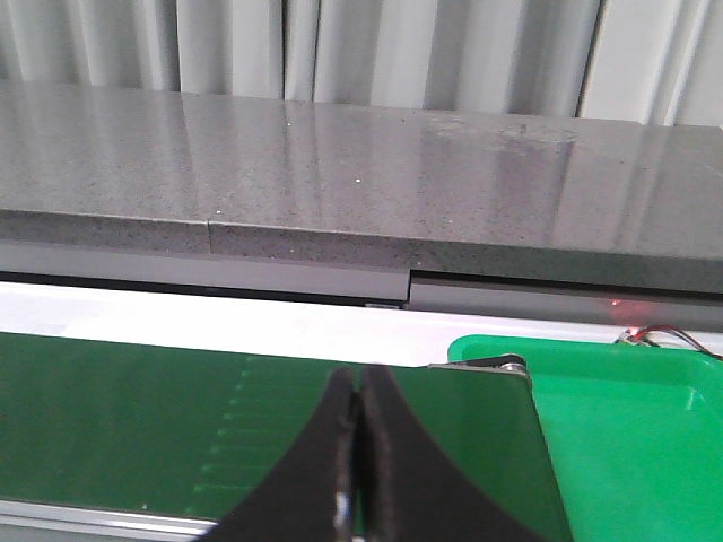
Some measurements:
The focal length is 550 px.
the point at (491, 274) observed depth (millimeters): 603
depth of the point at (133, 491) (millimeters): 324
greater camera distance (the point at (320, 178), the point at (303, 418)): point at (320, 178)
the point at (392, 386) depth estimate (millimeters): 99
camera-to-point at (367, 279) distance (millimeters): 628
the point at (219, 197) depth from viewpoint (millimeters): 664
